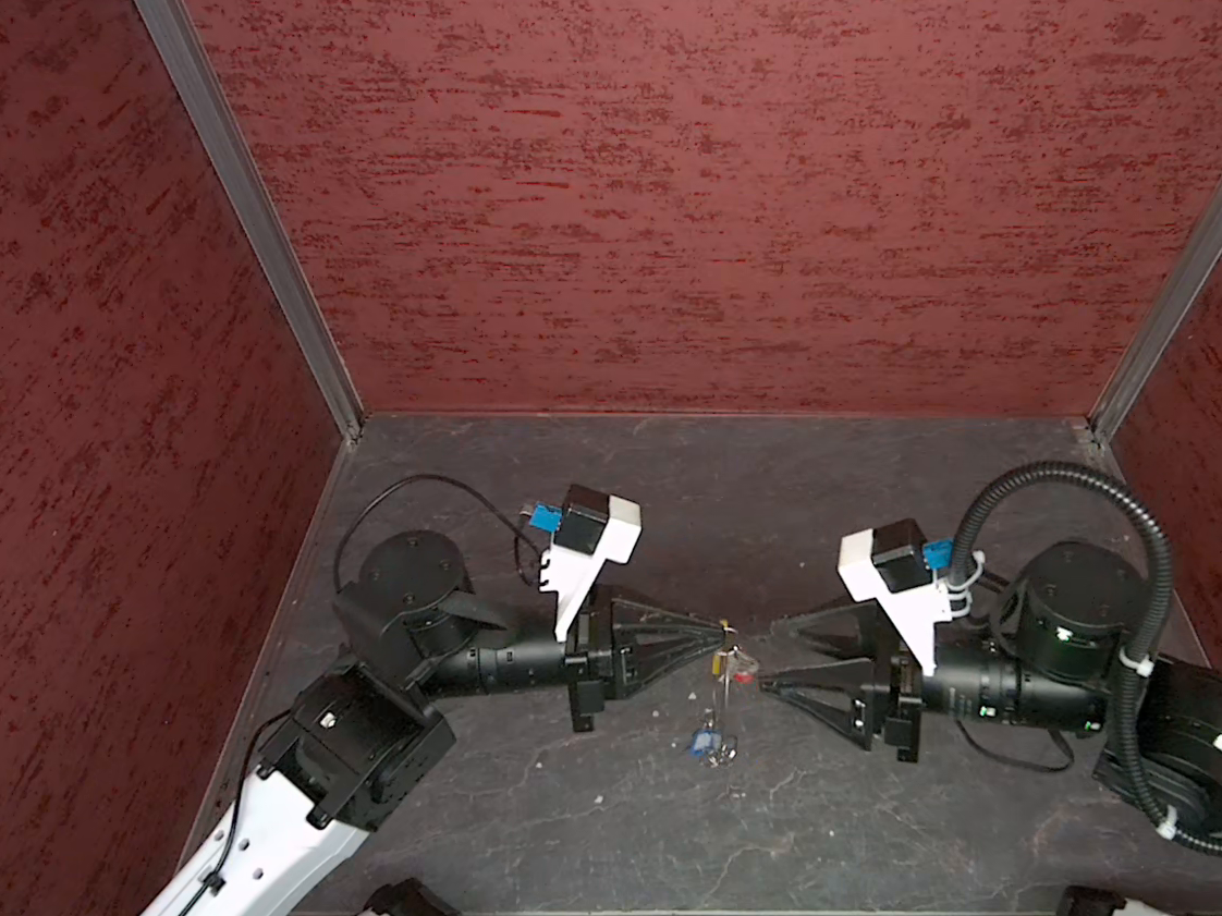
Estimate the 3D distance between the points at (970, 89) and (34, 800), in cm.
114.3
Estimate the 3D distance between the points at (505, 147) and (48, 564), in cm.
62.8
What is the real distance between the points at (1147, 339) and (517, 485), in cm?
93.1
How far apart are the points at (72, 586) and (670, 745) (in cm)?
60.5
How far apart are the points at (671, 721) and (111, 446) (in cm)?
64.1
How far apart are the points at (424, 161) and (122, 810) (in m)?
0.771
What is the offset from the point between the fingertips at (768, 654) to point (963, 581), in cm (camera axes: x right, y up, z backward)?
10.3, 5.9, 8.5
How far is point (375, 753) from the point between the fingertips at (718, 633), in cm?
22.1
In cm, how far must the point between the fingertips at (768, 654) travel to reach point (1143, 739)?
22.3
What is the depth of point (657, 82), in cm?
86.7
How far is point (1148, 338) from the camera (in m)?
1.127
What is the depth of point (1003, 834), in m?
0.851
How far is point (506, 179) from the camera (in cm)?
95.9
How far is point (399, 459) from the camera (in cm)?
119.2
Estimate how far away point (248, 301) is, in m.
0.998
